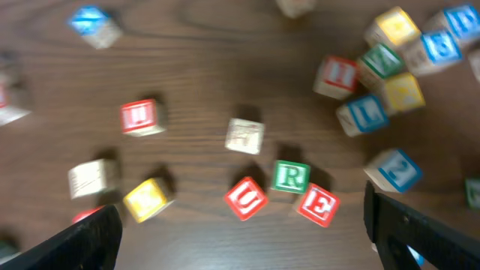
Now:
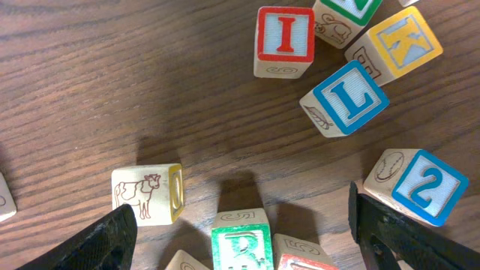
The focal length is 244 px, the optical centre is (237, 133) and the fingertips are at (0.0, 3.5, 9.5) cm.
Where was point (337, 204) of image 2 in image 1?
[346, 176]
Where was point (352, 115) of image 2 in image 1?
[367, 123]
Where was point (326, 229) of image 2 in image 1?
[337, 189]
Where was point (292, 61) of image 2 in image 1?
[341, 87]
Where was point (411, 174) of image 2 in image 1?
[391, 161]
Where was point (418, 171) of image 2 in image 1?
[396, 161]
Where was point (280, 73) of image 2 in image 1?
[330, 93]
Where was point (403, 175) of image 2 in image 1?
[387, 161]
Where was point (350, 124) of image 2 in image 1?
[365, 128]
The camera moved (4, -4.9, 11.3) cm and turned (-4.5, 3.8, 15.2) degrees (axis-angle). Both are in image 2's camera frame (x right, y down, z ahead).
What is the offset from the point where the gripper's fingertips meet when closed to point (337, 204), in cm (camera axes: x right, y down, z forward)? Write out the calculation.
Same point in image 1: (346, 176)
Lens distortion: small
With the camera's turn undone = (346, 176) rotated by (4.5, -3.8, -15.2) degrees = (331, 129)
Disparity in y = 129 - 204 = -75 px
Pixels from centre = 129 - 133 = -4 px
Depth = (focal length * move down - pixels from centre * move ahead) / disparity = (244 * (-4.9) - (-4) * 11.3) / (-75) = (-1195.6 - (-45.2)) / (-75) = -1150.4 / (-75) = 15.3 cm
Right of the camera = (x - centre x) * depth / focal length = (337 - 237) * 15.3 / 244 = 6.3 cm
Down from the camera = (y - centre y) * depth / focal length = (204 - 133) * 15.3 / 244 = 4.5 cm
From the fingertips = (right, down, depth) - fingertips = (6.3, 4.5, 15.3) - (0.0, 3.5, 9.5) = (6.3, 1.0, 5.8) cm
Would the fingertips close on that exact spot? no
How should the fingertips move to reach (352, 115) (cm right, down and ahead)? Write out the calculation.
Same point in image 1: (367, 123)
Lens distortion: small
With the camera's turn undone = (367, 123) rotated by (4.5, -3.8, -15.2) degrees = (339, 73)
Disparity in y = 73 - 115 = -42 px
Pixels from centre = 73 - 133 = -60 px
Depth = (focal length * move down - pixels from centre * move ahead) / disparity = (244 * (-4.9) - (-60) * 11.3) / (-42) = (-1195.6 - (-678)) / (-42) = -517.6 / (-42) = 12.3 cm
Right of the camera = (x - centre x) * depth / focal length = (352 - 237) * 12.3 / 244 = 5.8 cm
Down from the camera = (y - centre y) * depth / focal length = (115 - 133) * 12.3 / 244 = -0.9 cm
From the fingertips = (right, down, depth) - fingertips = (5.8, -0.9, 12.3) - (0.0, 3.5, 9.5) = (5.8, -4.4, 2.8) cm
Would the fingertips close on that exact spot? no
